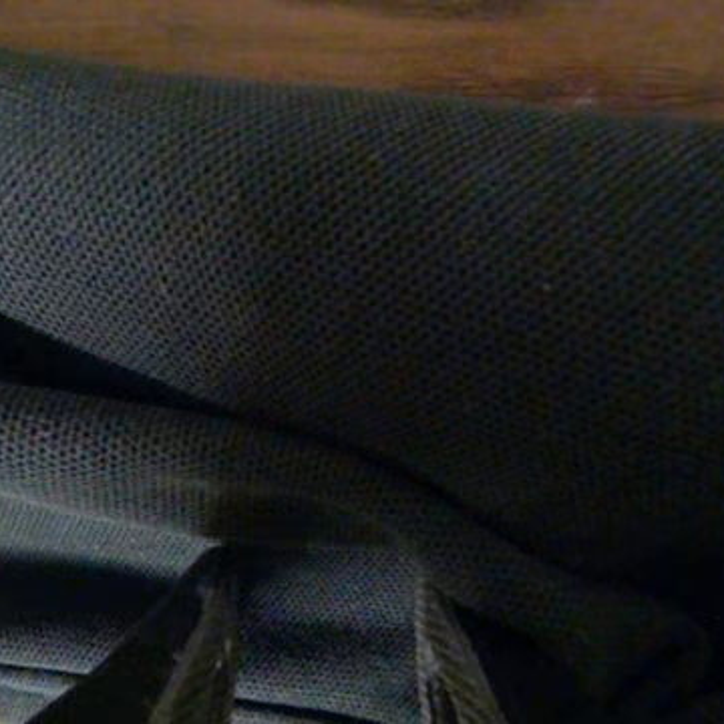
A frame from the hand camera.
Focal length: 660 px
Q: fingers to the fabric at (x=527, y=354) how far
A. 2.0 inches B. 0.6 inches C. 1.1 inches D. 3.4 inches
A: A
